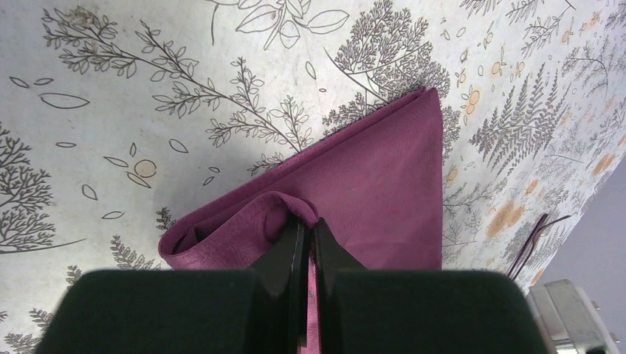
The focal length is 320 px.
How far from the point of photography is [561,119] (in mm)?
318

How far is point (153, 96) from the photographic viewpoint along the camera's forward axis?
107 mm

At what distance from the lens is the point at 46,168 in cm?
9.9

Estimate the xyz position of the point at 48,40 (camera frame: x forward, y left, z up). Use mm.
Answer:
(86, 73, 38)

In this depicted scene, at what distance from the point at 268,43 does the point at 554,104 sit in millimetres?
295

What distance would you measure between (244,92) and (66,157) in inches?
2.49

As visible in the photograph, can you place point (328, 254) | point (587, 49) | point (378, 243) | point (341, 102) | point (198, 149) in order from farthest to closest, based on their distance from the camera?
point (587, 49)
point (378, 243)
point (341, 102)
point (198, 149)
point (328, 254)

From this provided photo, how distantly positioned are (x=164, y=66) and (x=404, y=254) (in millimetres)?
201

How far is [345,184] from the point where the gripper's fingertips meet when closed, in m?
0.031

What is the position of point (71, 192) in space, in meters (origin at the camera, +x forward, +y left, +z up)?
(0.106, 0.082, -0.004)

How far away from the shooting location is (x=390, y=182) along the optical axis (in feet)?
0.622

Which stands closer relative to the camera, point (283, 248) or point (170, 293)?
point (170, 293)

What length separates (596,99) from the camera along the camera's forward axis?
1.145ft

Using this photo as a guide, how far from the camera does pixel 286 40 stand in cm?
12.4

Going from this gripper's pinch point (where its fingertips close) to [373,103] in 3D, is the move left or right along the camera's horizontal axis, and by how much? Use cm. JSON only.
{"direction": "right", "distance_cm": 3.3}

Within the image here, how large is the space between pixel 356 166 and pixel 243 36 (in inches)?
3.27

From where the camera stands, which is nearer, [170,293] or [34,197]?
[170,293]

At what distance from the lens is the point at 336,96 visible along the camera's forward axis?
0.149 metres

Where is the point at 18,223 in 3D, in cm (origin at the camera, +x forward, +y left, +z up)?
(10.1, 9.6, -1.4)

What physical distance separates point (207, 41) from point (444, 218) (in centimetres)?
23.4

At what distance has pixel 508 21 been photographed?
0.196 meters

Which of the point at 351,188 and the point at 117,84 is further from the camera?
the point at 351,188

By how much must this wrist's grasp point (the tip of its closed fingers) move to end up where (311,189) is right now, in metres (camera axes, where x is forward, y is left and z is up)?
(0.006, -0.001, 0.014)

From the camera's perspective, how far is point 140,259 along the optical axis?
131mm

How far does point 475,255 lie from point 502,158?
5.10 inches

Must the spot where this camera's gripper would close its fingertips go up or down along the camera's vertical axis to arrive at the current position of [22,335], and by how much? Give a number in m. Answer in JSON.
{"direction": "down", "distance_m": 0.040}

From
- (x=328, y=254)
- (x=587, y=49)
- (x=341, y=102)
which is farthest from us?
(x=587, y=49)
